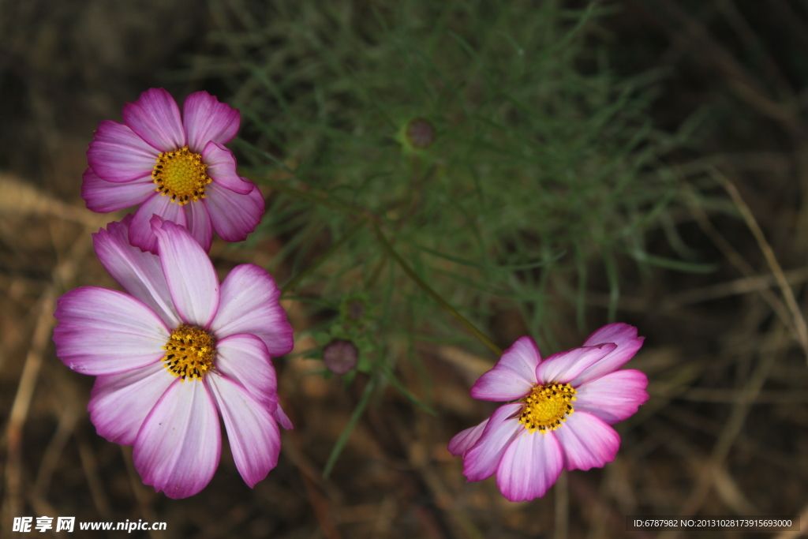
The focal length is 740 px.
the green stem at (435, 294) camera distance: 21cm
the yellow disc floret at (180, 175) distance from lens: 20cm
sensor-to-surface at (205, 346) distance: 21cm
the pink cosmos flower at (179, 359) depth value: 21cm
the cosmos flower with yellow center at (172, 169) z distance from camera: 20cm
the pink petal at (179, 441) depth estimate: 21cm
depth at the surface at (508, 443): 22cm
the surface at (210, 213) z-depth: 21cm
